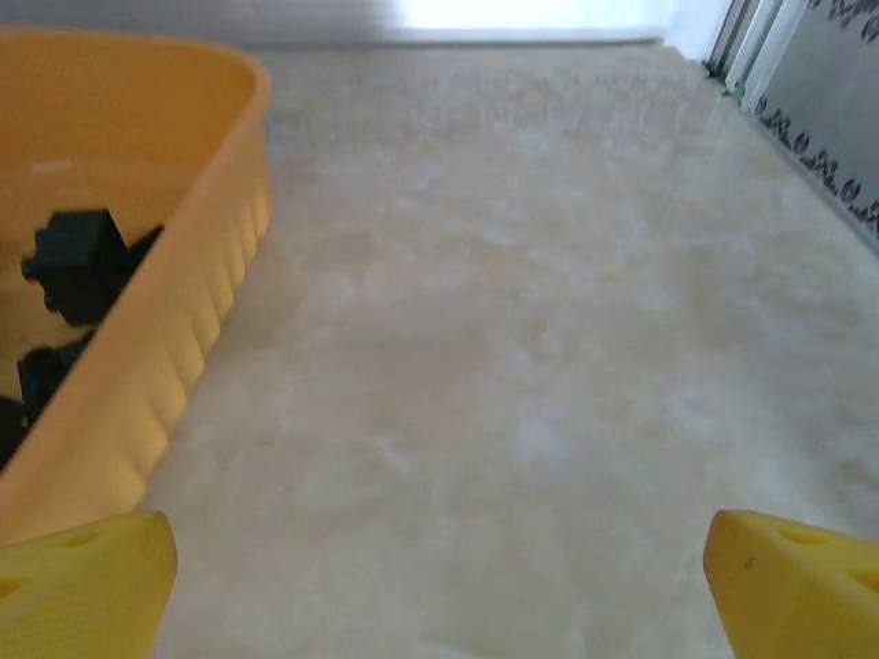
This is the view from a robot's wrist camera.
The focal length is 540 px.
In the gripper's camera frame: up or down to point at the orange tub at column 139, row 126? Answer: Up
How much reach is still needed along the approach axis to get level with the orange tub at column 139, row 126, in millimetres? No need to be exact. Answer: Approximately 200 mm
Tell me the sideways distance I'd have to cover to line up with the orange tub at column 139, row 126. (in millimetres) No need to be exact. Answer: Left by 140 mm
